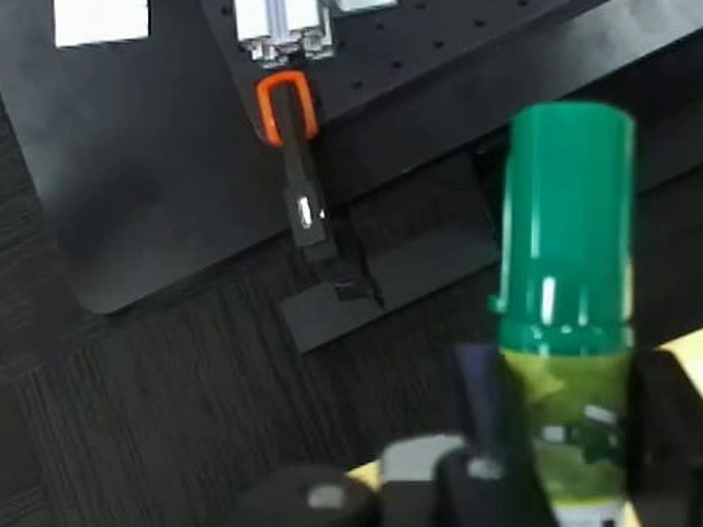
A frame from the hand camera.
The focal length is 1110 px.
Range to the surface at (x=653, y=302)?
approx. 1.28 meters
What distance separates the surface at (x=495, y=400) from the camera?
approx. 0.15 meters
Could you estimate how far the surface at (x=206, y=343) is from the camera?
approx. 1.37 meters
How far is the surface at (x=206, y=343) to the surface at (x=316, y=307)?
approx. 0.16 meters
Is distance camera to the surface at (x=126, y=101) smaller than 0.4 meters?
no
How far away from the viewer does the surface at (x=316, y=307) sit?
approx. 1.29 meters
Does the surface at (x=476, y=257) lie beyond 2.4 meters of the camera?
no
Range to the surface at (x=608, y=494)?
approx. 0.15 meters
